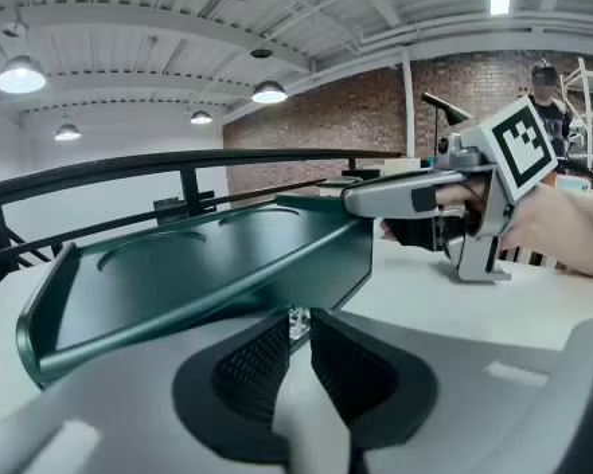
Q: Would the spot at [210, 297] be farther from the viewpoint than the spot at [140, 78]?
A: Nope
Q: 100 centimeters — is the spot at [279, 46] closer than that to the camera?
A: Nope
Q: Report the depth value at the green lid at [192, 271]. Measure in centimeters.
A: 10.7
Q: Figure out whether the spot at [125, 167] or the spot at [332, 42] is nearer the camera.
A: spot at [125, 167]
Q: I'm checking: the spot at [429, 53] further than 90 centimeters from the camera?
A: Yep
Q: What's the camera depth reading for the spot at [471, 153]? Measure in centimeters.
A: 12.6
Q: What is the true 3D distance from the spot at [140, 78] to the green lid at [192, 271]? Measure in centimeters.
A: 463.3
Q: How far apart are the spot at [210, 297] and the spot at [429, 53] in real space, point to point? Measure in centimeters.
A: 363.8
